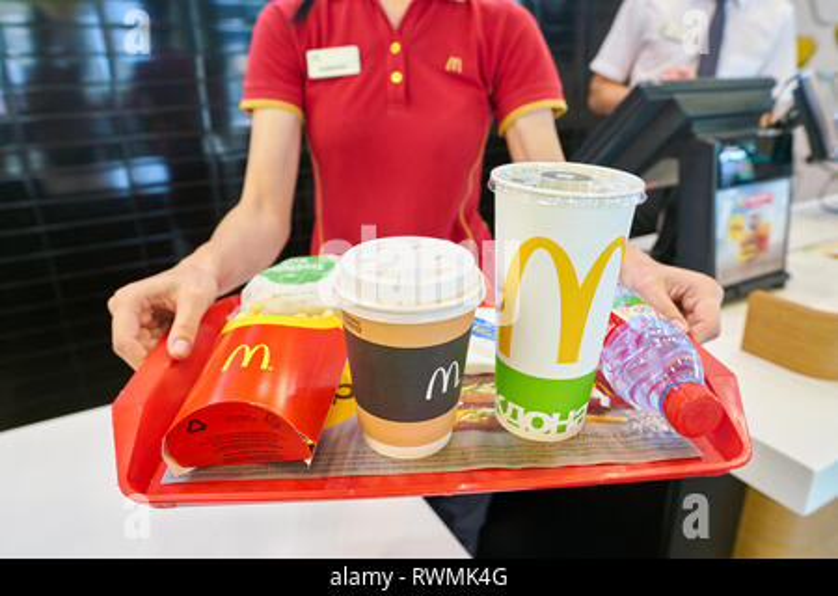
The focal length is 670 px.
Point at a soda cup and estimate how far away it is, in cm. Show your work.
Location: (554, 289)
Opposite edges: (535, 438), (572, 166)
Size in the image = √((572 - 535)² + (438 - 166)²) = 275 px
Physical size ≈ 16.4 cm
Distance = focal length · physical size / size in the image = 670 · 16.4 / 275 = 40.0 cm
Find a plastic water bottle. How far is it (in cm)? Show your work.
Location: (656, 367)
Opposite edges: (613, 310), (706, 433)
Size in the image = √((706 - 613)² + (433 - 310)²) = 154 px
Physical size ≈ 10.2 cm
Distance = focal length · physical size / size in the image = 670 · 10.2 / 154 = 44.4 cm
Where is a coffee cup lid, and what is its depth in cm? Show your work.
Location: (408, 280)
Opposite edges: (332, 280), (485, 282)
Size in the image = √((485 - 332)² + (282 - 280)²) = 153 px
Physical size ≈ 8.4 cm
Distance = focal length · physical size / size in the image = 670 · 8.4 / 153 = 36.8 cm
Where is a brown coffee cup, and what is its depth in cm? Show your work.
Location: (408, 338)
Opposite edges: (406, 457), (408, 237)
Size in the image = √((408 - 406)² + (457 - 237)²) = 220 px
Physical size ≈ 12.6 cm
Distance = focal length · physical size / size in the image = 670 · 12.6 / 220 = 38.4 cm
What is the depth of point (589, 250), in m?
0.38
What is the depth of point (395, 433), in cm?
41.1
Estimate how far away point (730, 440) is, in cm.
43.1
